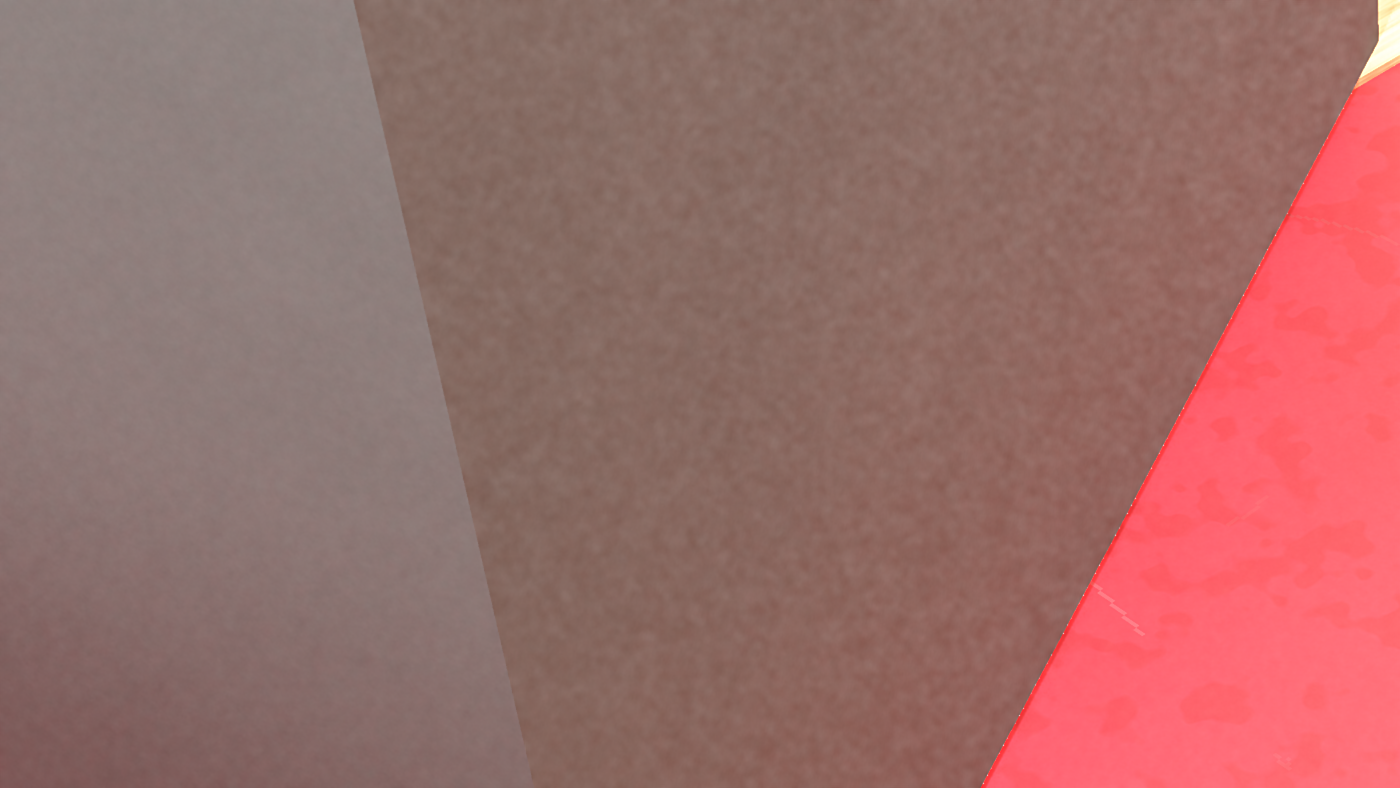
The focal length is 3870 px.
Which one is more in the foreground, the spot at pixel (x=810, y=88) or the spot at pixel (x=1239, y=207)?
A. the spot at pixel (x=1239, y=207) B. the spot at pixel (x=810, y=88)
B.
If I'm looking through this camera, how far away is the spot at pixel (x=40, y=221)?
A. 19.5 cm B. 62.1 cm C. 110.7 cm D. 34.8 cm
D.
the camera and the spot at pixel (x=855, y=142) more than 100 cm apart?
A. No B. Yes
A.
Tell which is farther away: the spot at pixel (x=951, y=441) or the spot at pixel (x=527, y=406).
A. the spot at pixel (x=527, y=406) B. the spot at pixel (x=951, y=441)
B.
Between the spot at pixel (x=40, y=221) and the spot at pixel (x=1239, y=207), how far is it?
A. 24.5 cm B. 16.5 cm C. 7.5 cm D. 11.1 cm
A.
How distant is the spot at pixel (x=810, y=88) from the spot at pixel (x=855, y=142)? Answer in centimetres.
1.6 cm
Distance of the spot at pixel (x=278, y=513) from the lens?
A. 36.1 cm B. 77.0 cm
A.
